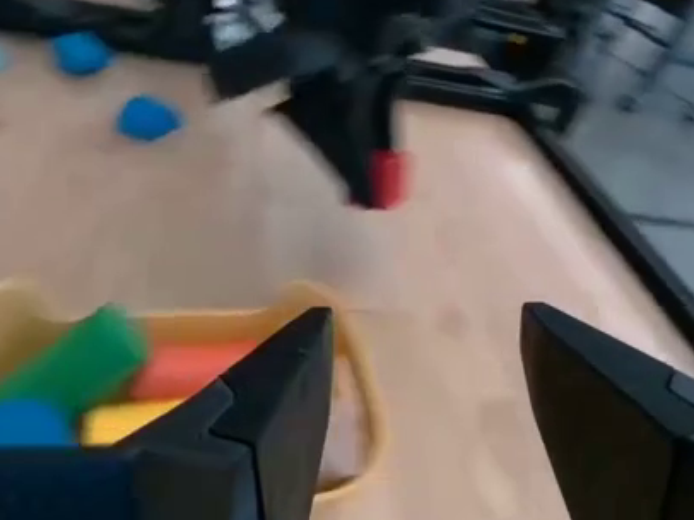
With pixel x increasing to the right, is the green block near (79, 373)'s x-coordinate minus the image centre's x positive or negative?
negative
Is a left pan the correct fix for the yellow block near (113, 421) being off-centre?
yes
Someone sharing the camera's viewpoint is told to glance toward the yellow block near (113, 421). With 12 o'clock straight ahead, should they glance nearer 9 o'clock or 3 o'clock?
9 o'clock
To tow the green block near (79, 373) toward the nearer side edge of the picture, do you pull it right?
no
